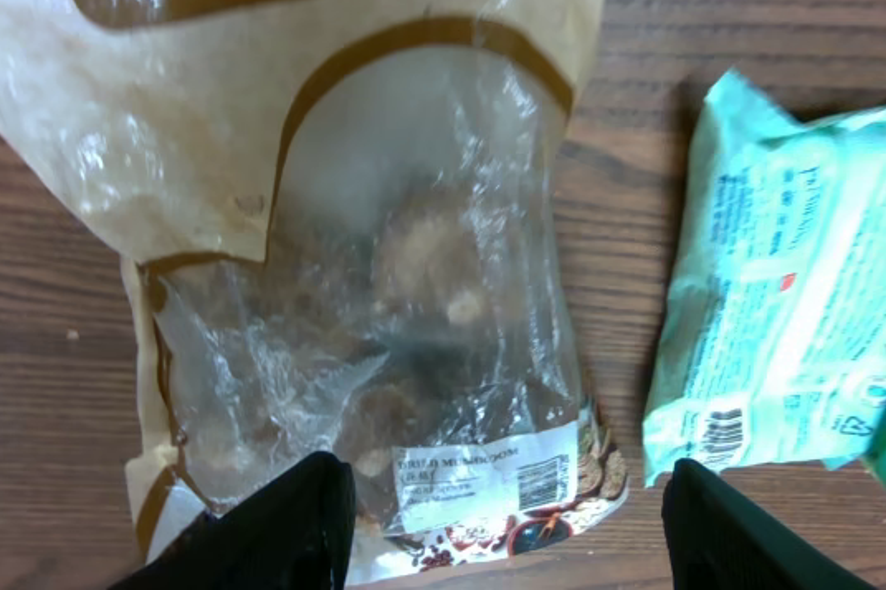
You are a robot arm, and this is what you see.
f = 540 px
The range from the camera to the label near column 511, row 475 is 14.1cm.
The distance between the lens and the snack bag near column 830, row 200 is 12.4cm.
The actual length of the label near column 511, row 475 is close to 4.8cm.
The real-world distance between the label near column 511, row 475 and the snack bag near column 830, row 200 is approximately 10.3cm.
